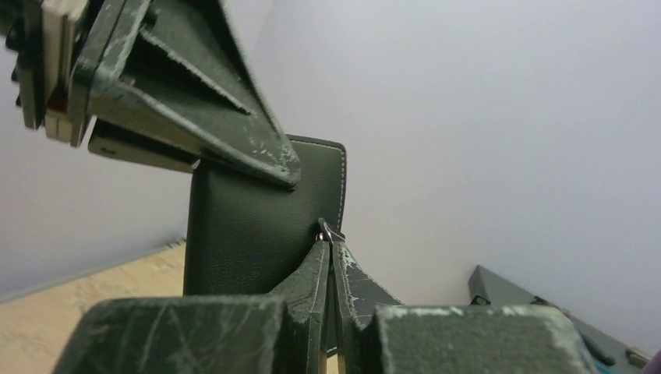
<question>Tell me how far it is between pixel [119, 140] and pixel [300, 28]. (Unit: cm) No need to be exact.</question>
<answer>Around 73 centimetres.</answer>
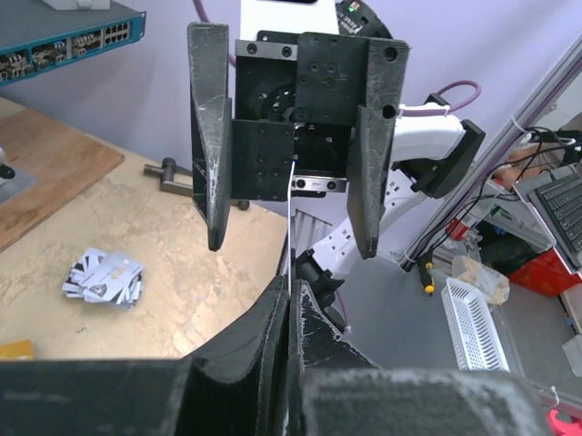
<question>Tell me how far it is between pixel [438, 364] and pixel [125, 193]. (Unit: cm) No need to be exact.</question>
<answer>Around 72 centimetres.</answer>
